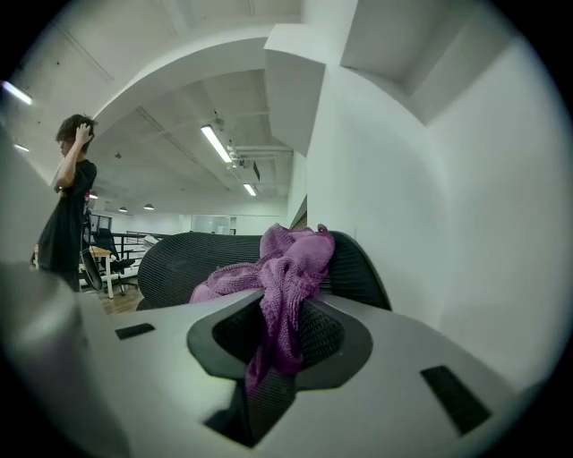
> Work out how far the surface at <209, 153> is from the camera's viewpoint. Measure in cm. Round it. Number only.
314
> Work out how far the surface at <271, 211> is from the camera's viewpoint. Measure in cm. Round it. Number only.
523
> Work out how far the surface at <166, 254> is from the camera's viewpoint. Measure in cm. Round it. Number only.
19
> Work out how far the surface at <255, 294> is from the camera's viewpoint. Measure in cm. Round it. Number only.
9
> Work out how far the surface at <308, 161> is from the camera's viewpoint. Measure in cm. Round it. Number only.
55
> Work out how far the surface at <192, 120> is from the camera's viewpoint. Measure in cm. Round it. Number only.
195
